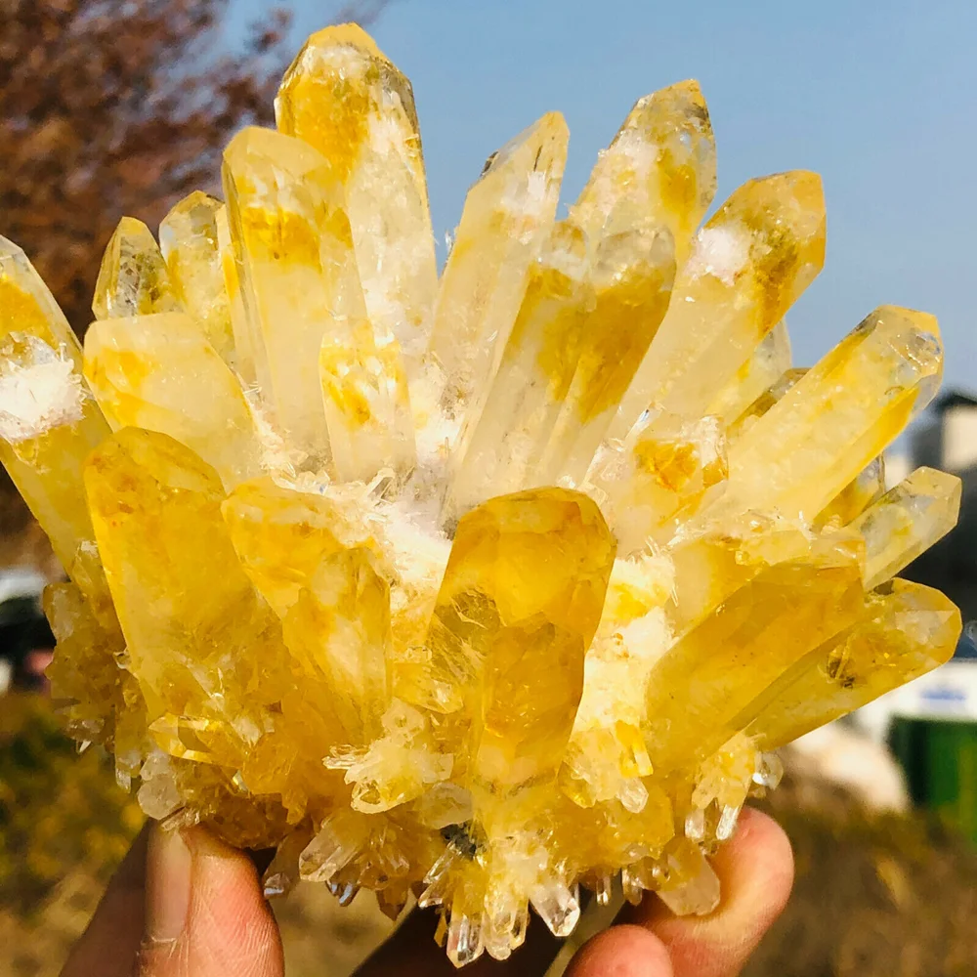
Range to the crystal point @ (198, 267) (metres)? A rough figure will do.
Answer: 0.18 metres
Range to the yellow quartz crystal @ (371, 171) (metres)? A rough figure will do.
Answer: 0.18 metres
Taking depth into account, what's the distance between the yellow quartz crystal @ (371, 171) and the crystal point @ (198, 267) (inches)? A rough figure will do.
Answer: 1 inch
